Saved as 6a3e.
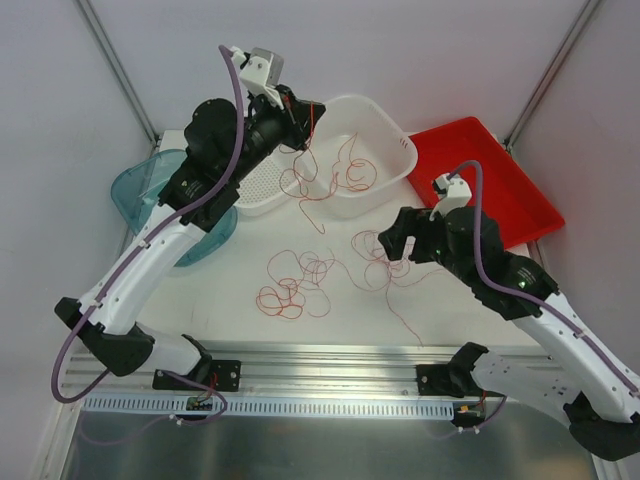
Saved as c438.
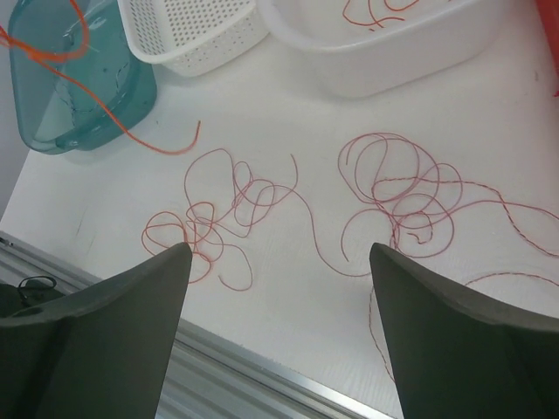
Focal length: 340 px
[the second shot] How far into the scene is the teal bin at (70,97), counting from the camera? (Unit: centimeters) The teal bin at (70,97) sits about 65.6cm away.
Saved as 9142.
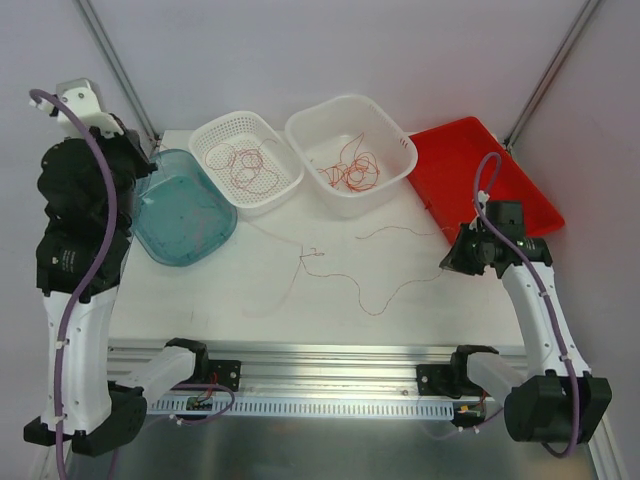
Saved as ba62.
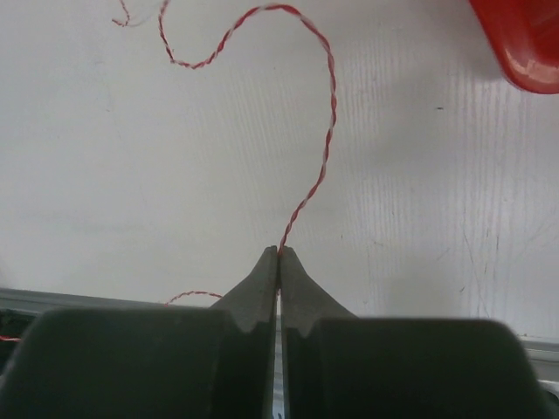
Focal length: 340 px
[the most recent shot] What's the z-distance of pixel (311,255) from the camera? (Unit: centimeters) 30.8cm from the camera.
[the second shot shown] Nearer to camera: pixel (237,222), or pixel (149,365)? That's pixel (149,365).
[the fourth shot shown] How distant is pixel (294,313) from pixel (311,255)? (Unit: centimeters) About 23.3cm, straight-line.
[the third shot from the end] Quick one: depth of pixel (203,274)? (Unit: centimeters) Maybe 48.1cm.
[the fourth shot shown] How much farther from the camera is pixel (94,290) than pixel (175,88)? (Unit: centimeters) Something like 16.0cm.
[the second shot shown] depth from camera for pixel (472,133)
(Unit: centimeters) 39.6cm, roughly.
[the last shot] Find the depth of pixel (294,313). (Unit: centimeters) Roughly 7.7cm from the viewpoint.
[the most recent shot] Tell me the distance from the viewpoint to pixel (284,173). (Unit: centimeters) The camera is 28.7cm from pixel (284,173).
